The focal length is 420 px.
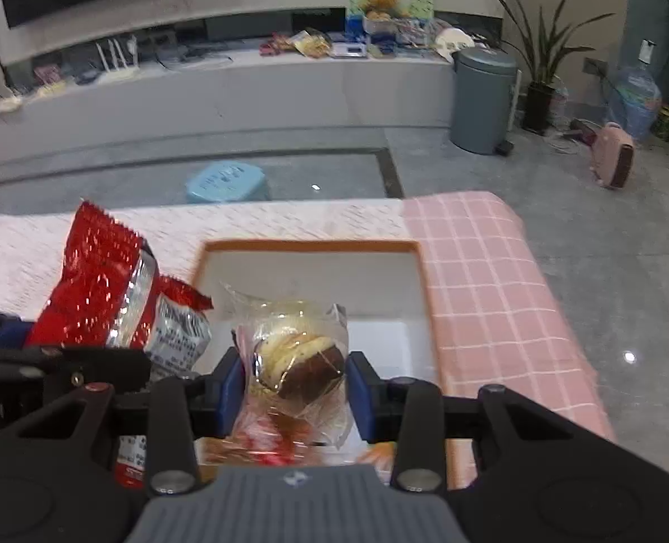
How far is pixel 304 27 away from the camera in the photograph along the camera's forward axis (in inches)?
64.80

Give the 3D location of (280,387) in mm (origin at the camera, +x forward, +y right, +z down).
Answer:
(123, -16, 35)

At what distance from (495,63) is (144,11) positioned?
1.475 m

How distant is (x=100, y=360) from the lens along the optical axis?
4.52 inches

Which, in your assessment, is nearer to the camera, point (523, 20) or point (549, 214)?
point (549, 214)

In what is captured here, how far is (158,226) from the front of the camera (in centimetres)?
56.3

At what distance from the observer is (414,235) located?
0.548 m

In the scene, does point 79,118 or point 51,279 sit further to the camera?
point 79,118

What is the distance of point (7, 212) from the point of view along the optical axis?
4.466ft

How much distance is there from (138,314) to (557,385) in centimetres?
39.5

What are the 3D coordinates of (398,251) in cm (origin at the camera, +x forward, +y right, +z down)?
(39.6, 6.0, -1.9)

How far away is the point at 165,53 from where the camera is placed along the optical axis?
5.226 feet

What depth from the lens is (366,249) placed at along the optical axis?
39.6cm

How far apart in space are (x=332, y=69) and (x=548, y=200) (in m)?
0.937

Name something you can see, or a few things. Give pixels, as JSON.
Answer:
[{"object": "orange box", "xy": [311, 245]}]

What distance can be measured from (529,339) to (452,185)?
1.038m

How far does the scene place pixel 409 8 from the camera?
59.72 inches

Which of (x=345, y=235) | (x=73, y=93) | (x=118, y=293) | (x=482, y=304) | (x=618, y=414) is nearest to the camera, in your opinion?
(x=118, y=293)
